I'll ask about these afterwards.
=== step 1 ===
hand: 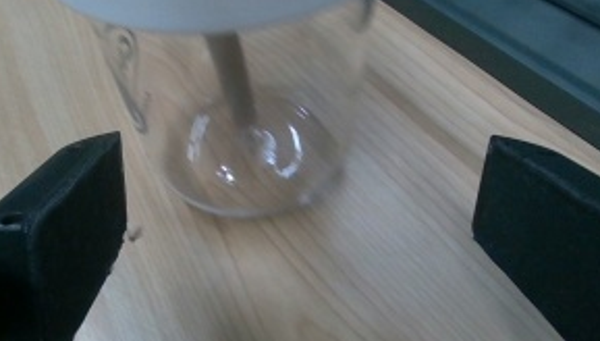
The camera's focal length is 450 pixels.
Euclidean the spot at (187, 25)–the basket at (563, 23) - 16.3 centimeters
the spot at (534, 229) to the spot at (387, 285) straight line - 6.3 centimeters
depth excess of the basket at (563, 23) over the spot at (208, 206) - 3.8 centimeters
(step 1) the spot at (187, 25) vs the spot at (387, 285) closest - the spot at (187, 25)
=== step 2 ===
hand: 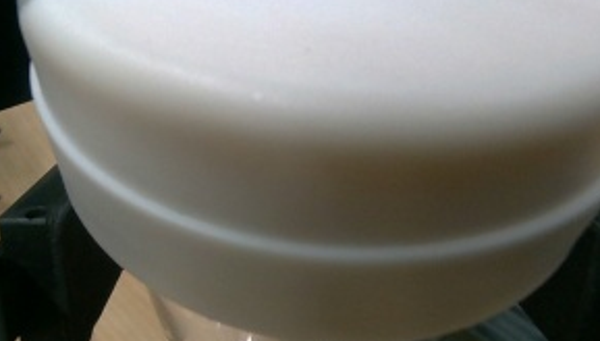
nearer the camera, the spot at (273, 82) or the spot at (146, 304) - the spot at (273, 82)
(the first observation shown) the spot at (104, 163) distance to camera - 8.0 centimeters
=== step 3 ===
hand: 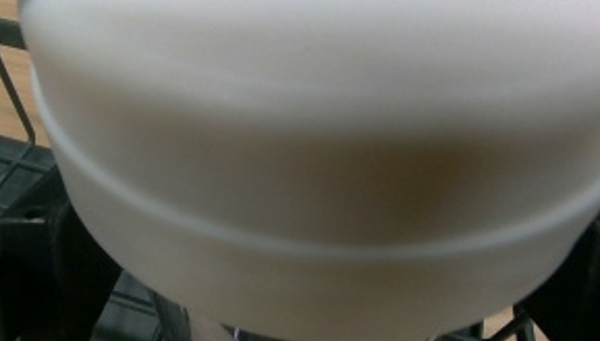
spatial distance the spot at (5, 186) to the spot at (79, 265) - 13.4 centimeters
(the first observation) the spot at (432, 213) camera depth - 15.4 centimeters
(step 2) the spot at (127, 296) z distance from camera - 26.0 centimeters
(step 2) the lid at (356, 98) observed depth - 3.9 centimeters
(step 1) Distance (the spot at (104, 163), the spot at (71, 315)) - 2.6 centimeters
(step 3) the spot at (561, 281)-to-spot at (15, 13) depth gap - 22.8 centimeters
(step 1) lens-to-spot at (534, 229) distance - 8.4 centimeters
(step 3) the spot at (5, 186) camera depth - 17.5 centimeters
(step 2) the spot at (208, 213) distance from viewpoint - 4.6 centimeters
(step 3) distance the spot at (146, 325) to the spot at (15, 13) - 27.1 centimeters
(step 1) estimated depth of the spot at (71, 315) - 7.1 centimeters
